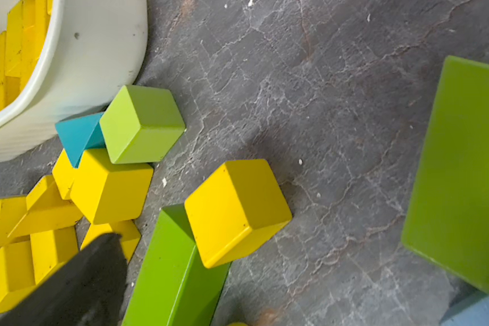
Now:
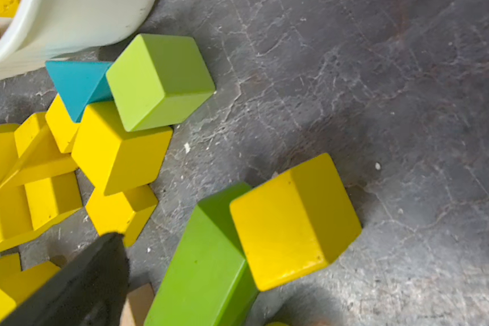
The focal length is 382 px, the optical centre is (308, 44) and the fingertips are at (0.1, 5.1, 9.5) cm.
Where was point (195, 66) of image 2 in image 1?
[168, 108]
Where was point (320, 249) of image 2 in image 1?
[245, 217]
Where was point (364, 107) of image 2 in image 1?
[288, 117]
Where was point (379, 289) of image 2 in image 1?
[308, 267]
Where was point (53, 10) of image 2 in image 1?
[60, 70]
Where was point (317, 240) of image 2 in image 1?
[244, 210]
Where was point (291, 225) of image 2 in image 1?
[225, 204]
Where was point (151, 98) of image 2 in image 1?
[131, 131]
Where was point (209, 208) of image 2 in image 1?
[171, 210]
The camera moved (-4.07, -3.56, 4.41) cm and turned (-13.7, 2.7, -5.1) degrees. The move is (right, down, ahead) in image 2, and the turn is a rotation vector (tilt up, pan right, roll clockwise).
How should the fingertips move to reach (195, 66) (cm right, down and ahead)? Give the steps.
Same point in image 1: (168, 108)
Lens distortion: small
With the camera's turn undone = (168, 108) rotated by (13.7, -2.7, 5.1) degrees = (147, 3)
Shift in y = 3 - 66 = -63 px
Pixels from centre = 3 - 44 = -41 px
Depth = (focal length * move down - pixels from centre * move ahead) / shift = (382 * (-3.56) - (-41) * 4.41) / (-63) = (-1359.92 - (-180.81)) / (-63) = -1179.11 / (-63) = 18.7 cm
Right of the camera = (x - centre x) * depth / focal length = (195 - 308) * 18.7 / 382 = -5.5 cm
Down from the camera = (y - centre y) * depth / focal length = (66 - 44) * 18.7 / 382 = 1.1 cm
Offset = (right, down, depth) - fingertips = (-5.5, 1.1, 18.7) - (0.1, 5.1, 9.5) = (-5.6, -4.0, 9.2) cm
Between the fingers? no
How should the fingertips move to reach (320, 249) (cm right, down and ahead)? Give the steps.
Same point in image 1: (245, 217)
Lens distortion: small
With the camera's turn undone = (245, 217) rotated by (13.7, -2.7, 5.1) degrees = (221, 111)
Shift in y = 111 - 249 = -138 px
Pixels from centre = 111 - 44 = 67 px
Depth = (focal length * move down - pixels from centre * move ahead) / shift = (382 * (-3.56) - 67 * 4.41) / (-138) = (-1359.92 - 295.47) / (-138) = -1655.39 / (-138) = 12.0 cm
Right of the camera: about 0.4 cm
Down from the camera: about 6.0 cm
Offset = (right, down, depth) - fingertips = (0.4, 6.0, 12.0) - (0.1, 5.1, 9.5) = (0.3, 0.9, 2.5) cm
Between the fingers? no
